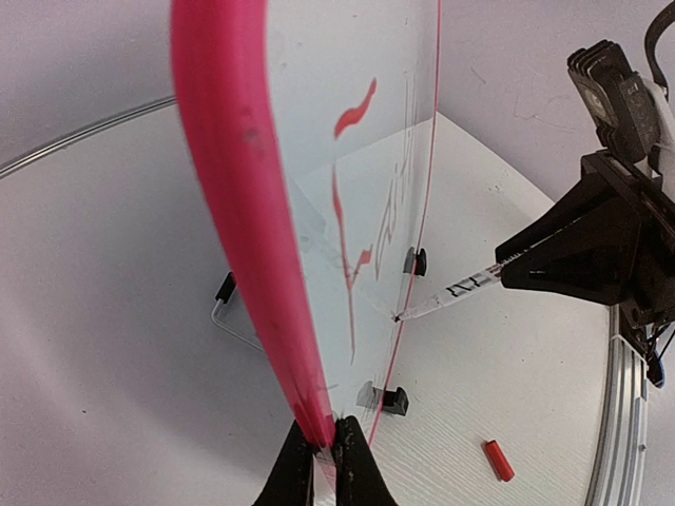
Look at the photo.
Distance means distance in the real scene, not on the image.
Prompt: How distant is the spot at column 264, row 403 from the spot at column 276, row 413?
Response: approximately 0.012 metres

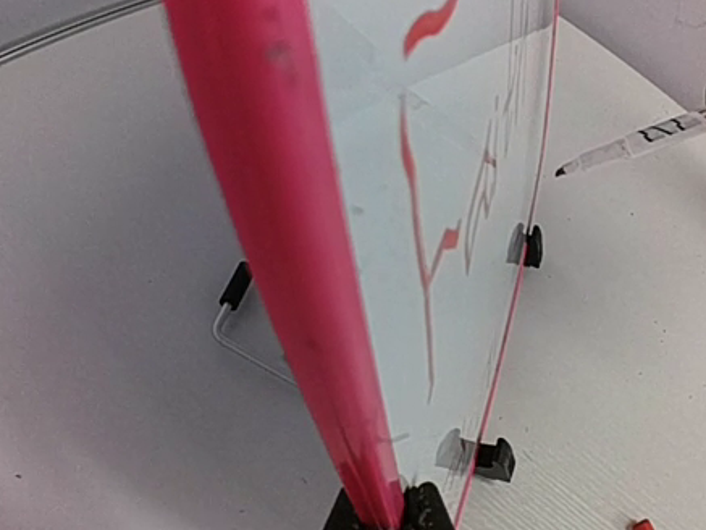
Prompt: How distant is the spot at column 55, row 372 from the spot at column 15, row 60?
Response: approximately 0.265 metres

